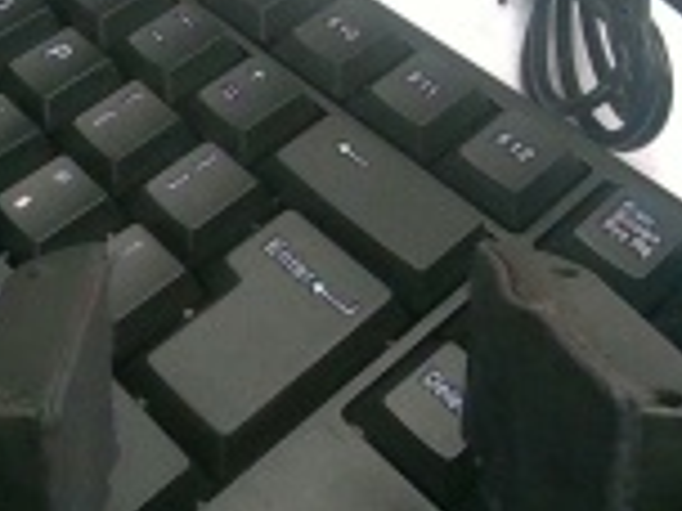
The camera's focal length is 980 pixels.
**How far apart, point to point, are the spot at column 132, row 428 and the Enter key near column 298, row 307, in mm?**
29

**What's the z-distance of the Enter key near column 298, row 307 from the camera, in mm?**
139

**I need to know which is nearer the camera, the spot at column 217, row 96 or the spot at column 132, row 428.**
spot at column 132, row 428

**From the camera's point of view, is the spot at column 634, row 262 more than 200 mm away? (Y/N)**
N

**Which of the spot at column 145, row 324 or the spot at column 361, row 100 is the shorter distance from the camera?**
spot at column 145, row 324

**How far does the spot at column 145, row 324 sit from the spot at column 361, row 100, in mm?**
55

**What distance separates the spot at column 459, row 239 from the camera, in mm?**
148

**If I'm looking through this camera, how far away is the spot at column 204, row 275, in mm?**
145

